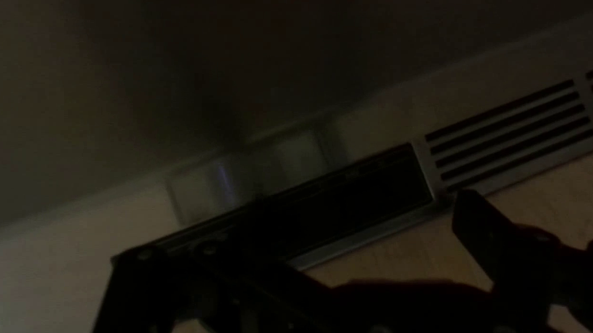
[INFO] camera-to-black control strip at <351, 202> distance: 16 cm
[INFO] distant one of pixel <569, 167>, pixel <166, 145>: pixel <569, 167>
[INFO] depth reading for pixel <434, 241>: 17 cm
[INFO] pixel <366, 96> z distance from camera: 16 cm
